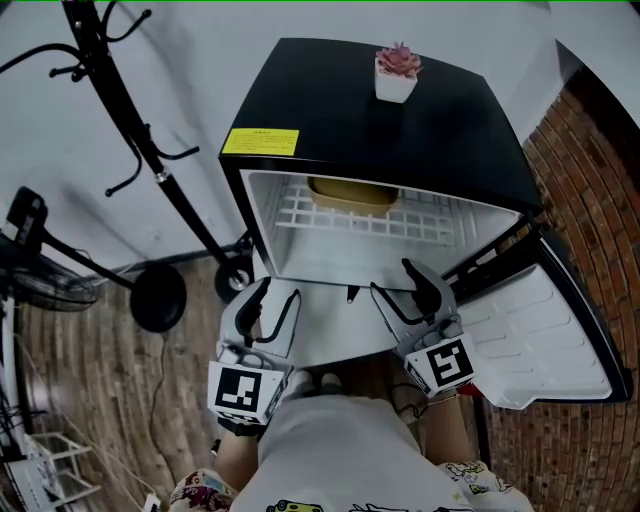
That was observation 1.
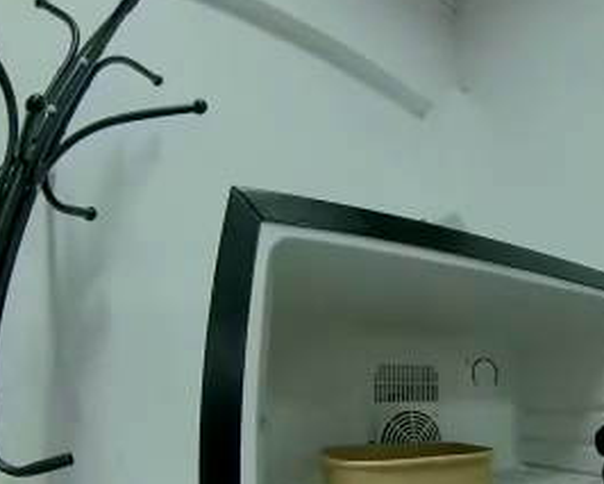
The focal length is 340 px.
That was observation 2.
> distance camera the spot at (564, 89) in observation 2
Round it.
About 0.91 m
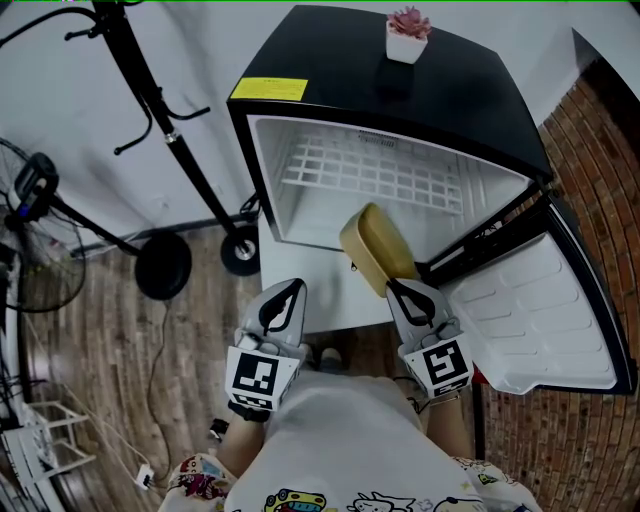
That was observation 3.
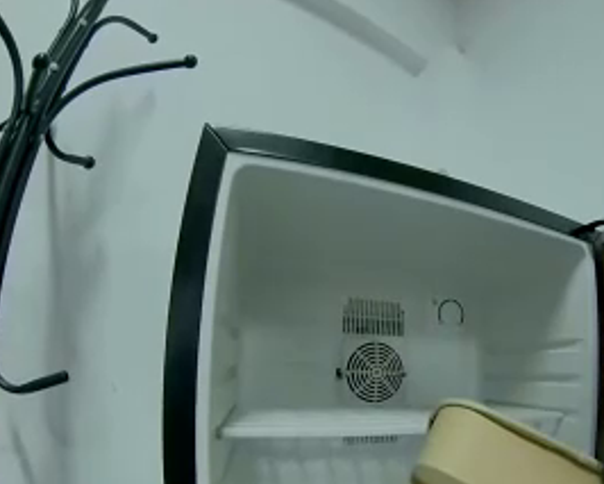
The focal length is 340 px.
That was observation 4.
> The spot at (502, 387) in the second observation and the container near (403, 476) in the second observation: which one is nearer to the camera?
The container near (403, 476) in the second observation
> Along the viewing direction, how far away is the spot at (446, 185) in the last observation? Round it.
About 0.29 m
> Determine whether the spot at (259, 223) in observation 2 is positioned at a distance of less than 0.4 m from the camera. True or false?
True
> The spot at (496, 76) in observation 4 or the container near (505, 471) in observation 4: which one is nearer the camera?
The container near (505, 471) in observation 4
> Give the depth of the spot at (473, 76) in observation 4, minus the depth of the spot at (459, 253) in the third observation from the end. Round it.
1.00 m
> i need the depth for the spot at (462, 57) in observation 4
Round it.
About 1.24 m
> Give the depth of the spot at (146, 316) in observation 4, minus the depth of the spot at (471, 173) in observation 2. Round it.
-0.44 m
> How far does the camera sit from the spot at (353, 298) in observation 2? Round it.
About 0.30 m
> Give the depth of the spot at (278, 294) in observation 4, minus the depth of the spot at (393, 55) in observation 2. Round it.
-0.75 m
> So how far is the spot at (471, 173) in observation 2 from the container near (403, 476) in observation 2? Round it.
About 1.05 m
